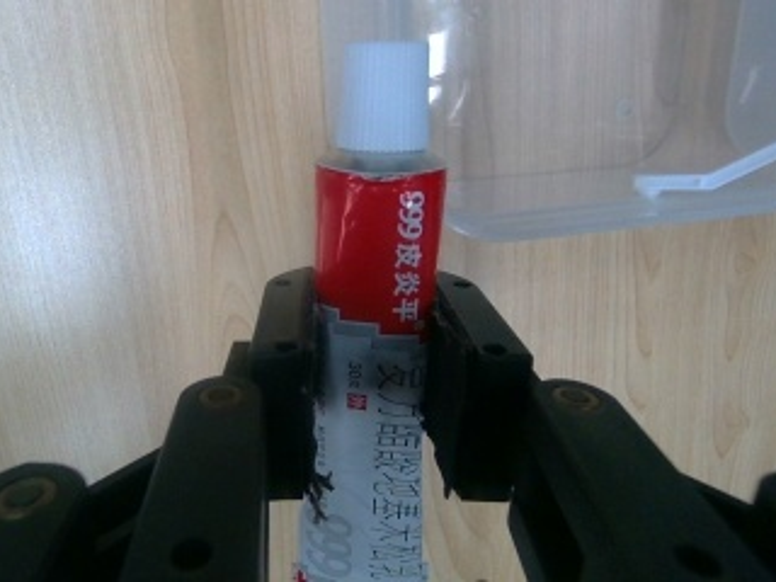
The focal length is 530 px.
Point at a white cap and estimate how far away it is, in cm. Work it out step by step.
Pixel: (384, 93)
Edge pixels: (381, 42), (381, 151)
Size in pixels = 151 - 42 = 109 px
Physical size ≈ 1.6 cm
Depth = focal length · physical size / size in pixels = 530 · 1.6 / 109 = 7.8 cm
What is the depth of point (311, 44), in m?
0.219
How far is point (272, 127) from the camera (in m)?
0.225
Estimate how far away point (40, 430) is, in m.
0.240
